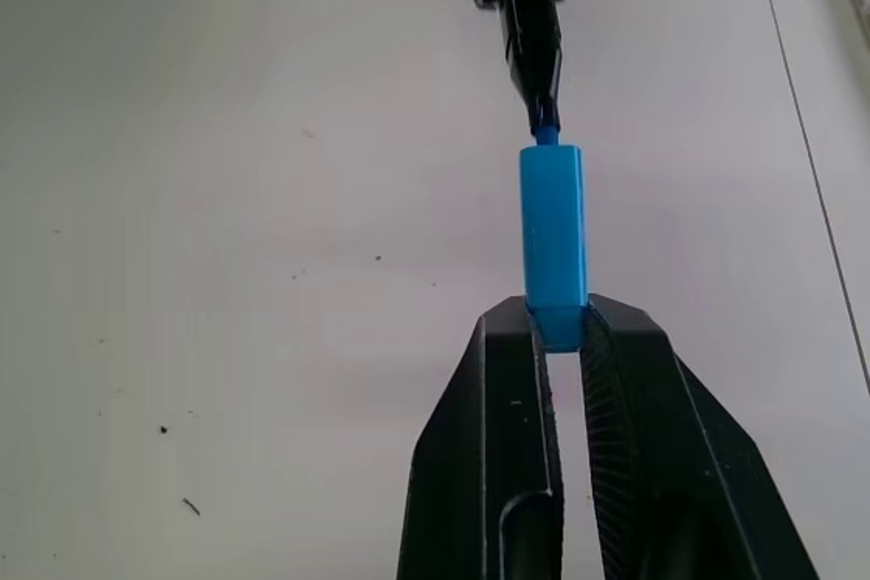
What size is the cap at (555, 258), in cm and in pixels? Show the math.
True size ≈ 3.5 cm
Edges: (550, 143), (559, 351)
Size in the image = sqrt((559 - 550)^2 + (351 - 143)^2) = 208 px
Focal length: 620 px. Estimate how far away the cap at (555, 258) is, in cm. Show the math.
Distance from the camera = focal length * true size / size in the image = 620 * 3.5 / 208 = 10.4 cm
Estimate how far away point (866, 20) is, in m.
0.282
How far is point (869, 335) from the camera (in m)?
0.239
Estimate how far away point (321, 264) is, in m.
0.189
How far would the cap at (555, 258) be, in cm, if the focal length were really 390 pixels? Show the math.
Distance from the camera = focal length * true size / size in the image = 390 * 3.5 / 208 = 6.6 cm
